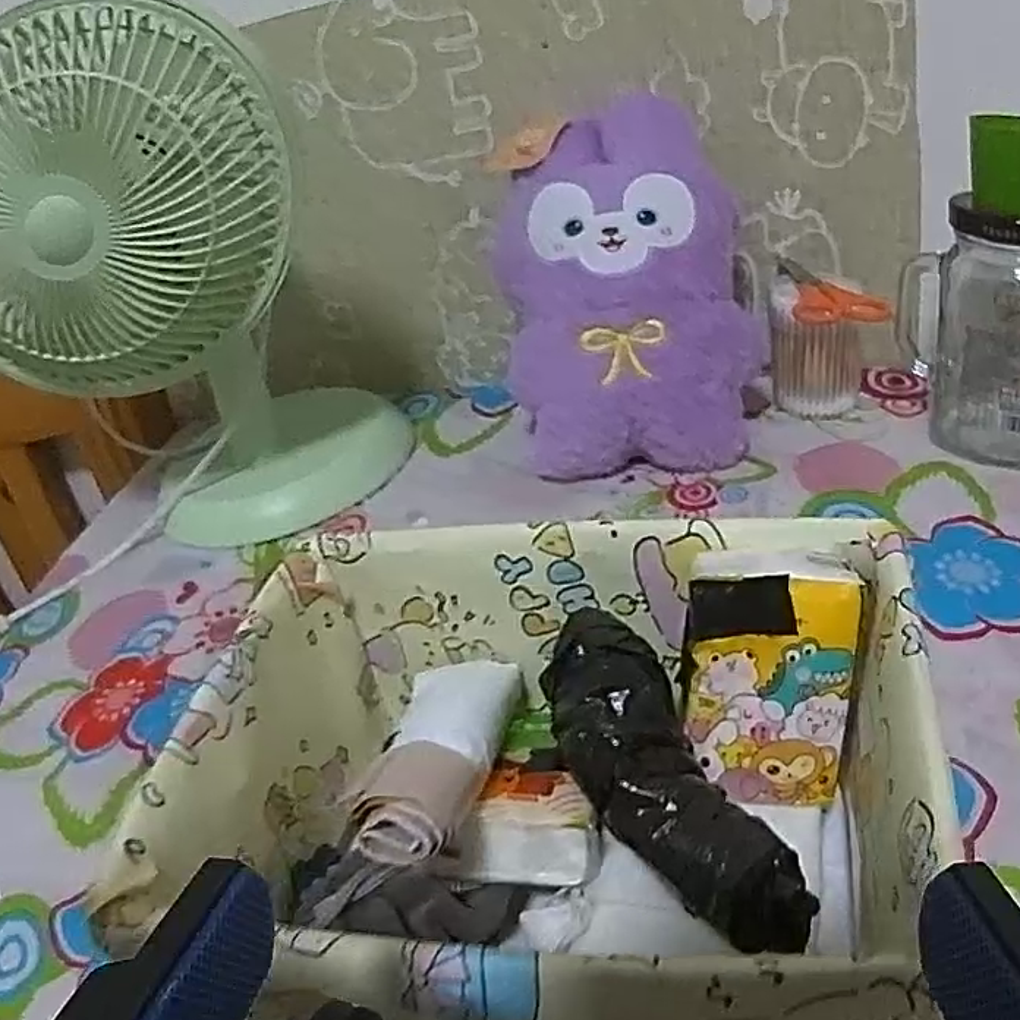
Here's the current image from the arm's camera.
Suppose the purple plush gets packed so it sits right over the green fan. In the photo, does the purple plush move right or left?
Left

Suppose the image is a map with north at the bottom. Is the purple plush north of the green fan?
Yes

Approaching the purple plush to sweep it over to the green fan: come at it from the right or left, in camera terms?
Right

